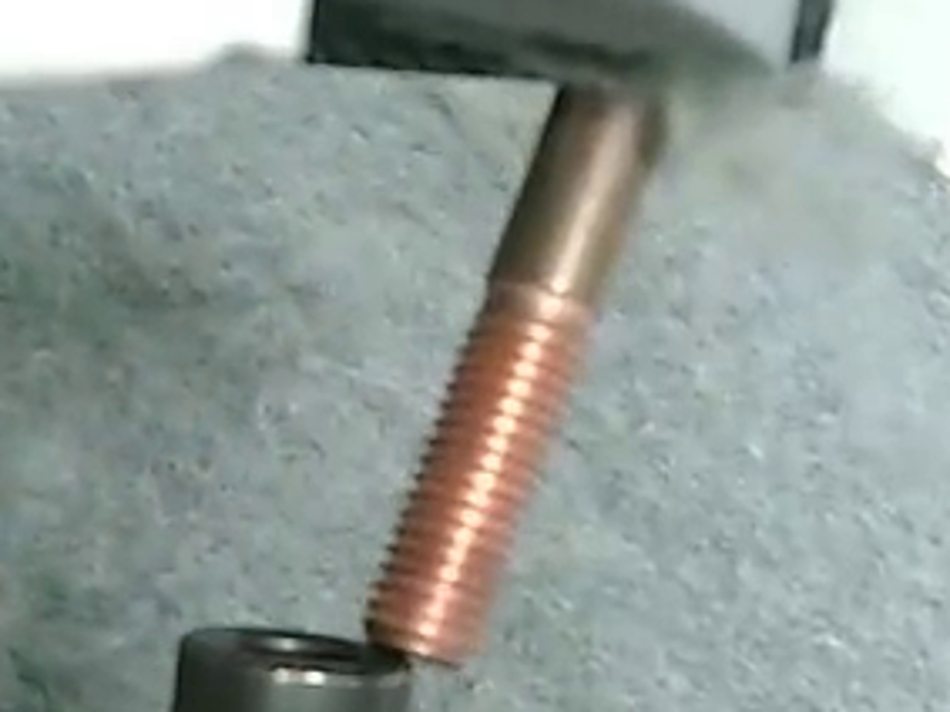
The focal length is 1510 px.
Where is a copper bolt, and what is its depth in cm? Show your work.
Pixel: (599, 142)
Endpoints: (414, 652), (616, 97)
Size in pixels = √((616 − 414)² + (652 − 97)²) = 591 px
Real size ≈ 4.4 cm
Distance from the camera = focal length × real size ÷ size in pixels = 1510 × 4.4 ÷ 591 = 11.2 cm
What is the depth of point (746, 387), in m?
0.350
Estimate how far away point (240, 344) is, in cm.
29.3
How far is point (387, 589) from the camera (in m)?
0.116
